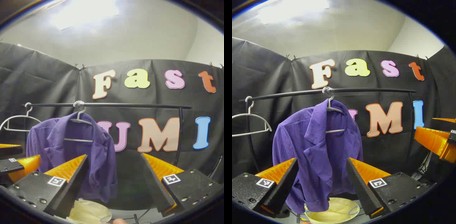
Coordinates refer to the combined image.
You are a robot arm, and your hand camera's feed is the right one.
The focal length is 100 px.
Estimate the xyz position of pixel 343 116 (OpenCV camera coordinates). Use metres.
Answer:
(-0.003, 0.020, 0.411)

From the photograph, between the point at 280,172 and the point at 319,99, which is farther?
the point at 319,99

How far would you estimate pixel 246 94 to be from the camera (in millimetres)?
398

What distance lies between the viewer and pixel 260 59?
18.49 inches

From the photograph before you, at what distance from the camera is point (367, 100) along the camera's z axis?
2.507 ft

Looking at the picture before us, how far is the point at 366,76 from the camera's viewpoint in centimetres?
79.5

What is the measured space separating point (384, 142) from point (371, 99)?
397 mm

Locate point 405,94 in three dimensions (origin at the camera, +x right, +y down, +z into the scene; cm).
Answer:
(54.2, -16.6, 72.2)

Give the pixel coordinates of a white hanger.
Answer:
[331,108]

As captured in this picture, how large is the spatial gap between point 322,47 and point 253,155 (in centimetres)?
196.7

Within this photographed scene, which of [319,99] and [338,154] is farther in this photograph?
[319,99]

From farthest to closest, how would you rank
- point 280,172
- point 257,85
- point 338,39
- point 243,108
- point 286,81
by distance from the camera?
point 338,39 → point 286,81 → point 257,85 → point 243,108 → point 280,172

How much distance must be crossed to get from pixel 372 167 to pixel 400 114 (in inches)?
29.01

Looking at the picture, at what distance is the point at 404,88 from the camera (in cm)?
74.4

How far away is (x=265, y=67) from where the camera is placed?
54.3 cm

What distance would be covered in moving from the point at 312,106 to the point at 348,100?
314 millimetres

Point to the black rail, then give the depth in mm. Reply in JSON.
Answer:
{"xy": [329, 90], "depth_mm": 363}

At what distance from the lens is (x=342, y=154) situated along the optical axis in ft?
1.256

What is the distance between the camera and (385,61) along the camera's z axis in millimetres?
786
